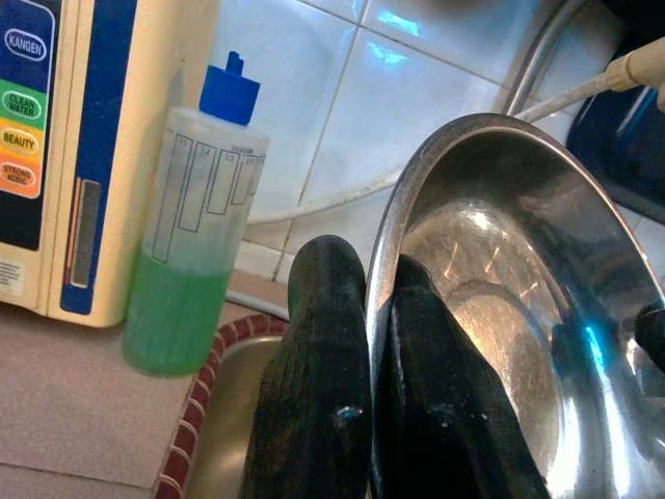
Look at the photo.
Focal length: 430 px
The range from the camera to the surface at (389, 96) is 408 mm.
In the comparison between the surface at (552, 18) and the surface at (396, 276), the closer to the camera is the surface at (396, 276).
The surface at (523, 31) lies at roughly 399 mm from the camera.
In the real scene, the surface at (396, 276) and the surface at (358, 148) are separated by 352 mm, point to point.
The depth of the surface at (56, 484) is 197 mm.
